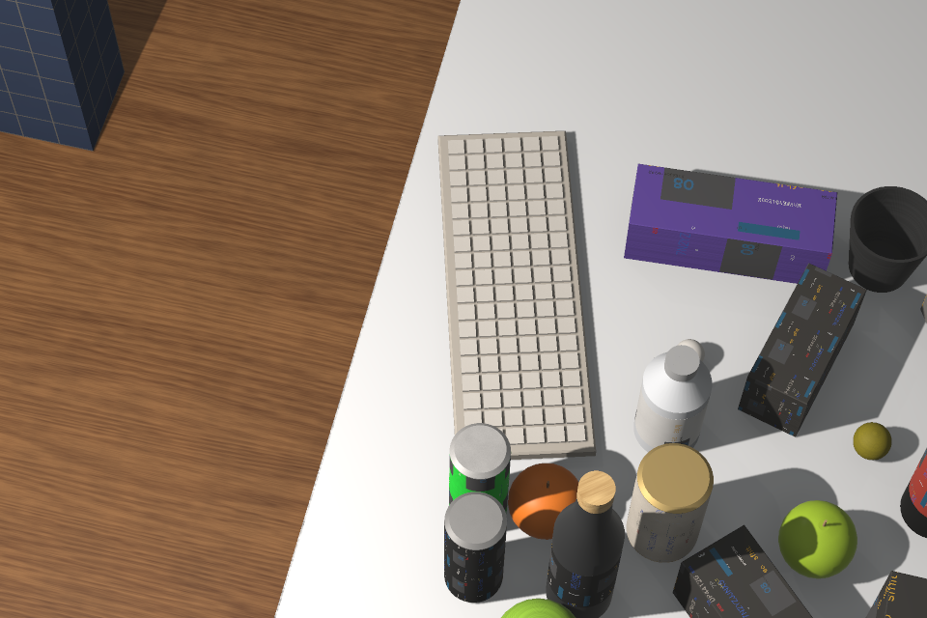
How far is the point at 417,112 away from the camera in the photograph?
110.95 inches

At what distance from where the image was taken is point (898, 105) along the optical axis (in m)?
2.03

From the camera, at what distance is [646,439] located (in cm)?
182.1

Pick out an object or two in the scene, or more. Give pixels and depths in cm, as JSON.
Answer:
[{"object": "bottle", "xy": [586, 548], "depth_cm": 162.3}, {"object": "can", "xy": [669, 502], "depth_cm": 168.2}]

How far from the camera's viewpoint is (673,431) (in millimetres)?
1784

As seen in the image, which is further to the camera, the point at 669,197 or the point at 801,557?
the point at 669,197

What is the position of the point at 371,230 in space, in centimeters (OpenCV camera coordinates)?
(-12.7, -10.9, 272.2)

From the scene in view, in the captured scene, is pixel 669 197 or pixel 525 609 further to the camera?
pixel 669 197

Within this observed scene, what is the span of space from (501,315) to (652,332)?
0.15 m

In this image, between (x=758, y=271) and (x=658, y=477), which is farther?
(x=758, y=271)

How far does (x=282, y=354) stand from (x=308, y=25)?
0.55m

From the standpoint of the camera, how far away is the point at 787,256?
188.6 cm

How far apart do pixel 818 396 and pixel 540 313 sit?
275mm

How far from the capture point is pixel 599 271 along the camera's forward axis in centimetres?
193.3

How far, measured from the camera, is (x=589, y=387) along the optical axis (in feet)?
6.09

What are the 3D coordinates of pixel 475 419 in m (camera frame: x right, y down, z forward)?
(0.011, 0.103, 1.835)

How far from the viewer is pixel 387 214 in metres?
2.73

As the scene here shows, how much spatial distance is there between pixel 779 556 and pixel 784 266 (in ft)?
0.95
